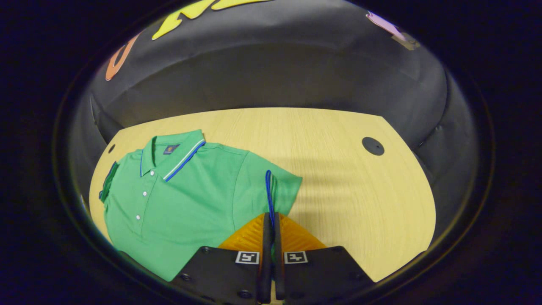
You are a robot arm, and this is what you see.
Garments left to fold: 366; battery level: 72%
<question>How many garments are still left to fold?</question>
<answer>366 garments</answer>
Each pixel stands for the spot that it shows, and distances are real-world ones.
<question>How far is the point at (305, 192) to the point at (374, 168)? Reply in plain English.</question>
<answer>About 5.3 in.</answer>
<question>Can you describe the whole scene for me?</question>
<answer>A green polo shirt with blue and white trim on its collar lies on a light wood-coloured table. A gripper with black and orange parts reaches in from the bottom, close to the shirt's sleeve. Dark material surrounds the table, with some yellow and orange shapes near the top.</answer>
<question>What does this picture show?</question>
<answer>It shows a wide-angle view of a gripper over a pale wooden table with a green polo shirt lying on it.</answer>
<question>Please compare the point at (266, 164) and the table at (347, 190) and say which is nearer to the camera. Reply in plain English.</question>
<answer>The table at (347, 190).</answer>
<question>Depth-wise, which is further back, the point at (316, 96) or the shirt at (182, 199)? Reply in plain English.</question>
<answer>Probably the point at (316, 96).</answer>
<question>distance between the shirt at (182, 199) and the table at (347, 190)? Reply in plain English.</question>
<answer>8.9 in</answer>
